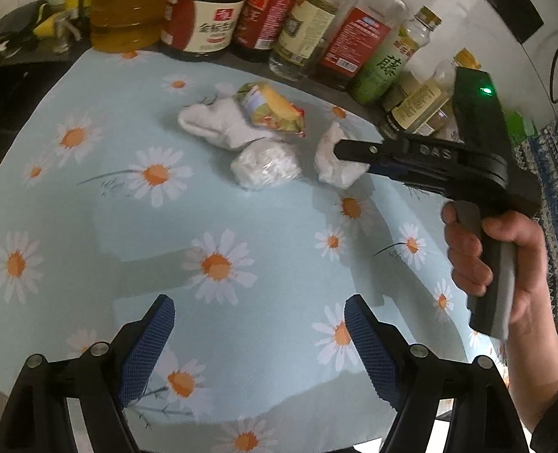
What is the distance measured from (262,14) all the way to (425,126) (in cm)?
32.1

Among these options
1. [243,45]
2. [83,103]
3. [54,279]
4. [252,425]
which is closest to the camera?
[54,279]

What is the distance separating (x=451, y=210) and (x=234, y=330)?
20.1cm

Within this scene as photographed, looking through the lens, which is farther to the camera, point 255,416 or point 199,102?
point 199,102

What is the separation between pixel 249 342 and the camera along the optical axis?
188 mm

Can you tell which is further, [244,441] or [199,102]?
[199,102]

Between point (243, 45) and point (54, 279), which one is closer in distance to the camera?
point (54, 279)

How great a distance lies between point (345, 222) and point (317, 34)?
0.232 metres

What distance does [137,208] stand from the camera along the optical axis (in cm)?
19.0

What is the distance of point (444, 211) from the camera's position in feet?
0.589

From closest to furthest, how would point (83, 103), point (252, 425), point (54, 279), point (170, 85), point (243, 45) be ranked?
point (54, 279) < point (252, 425) < point (83, 103) < point (170, 85) < point (243, 45)

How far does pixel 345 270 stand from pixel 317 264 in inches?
1.31

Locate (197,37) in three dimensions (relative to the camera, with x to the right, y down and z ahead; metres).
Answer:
(-0.094, -0.232, 0.237)

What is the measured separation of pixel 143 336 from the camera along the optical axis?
3.06 inches

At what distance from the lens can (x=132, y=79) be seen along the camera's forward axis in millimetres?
230

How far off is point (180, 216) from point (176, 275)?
1.97 inches

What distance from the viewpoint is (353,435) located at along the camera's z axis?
0.187 m

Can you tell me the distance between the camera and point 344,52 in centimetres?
29.3

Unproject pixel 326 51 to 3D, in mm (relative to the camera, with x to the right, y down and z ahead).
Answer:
(72, -247, 297)

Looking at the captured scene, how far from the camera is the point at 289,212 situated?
0.803 feet

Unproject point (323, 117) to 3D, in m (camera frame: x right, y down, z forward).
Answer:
(0.061, -0.146, 0.319)

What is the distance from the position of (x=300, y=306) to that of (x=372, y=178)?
0.193 m

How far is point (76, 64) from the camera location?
205 mm
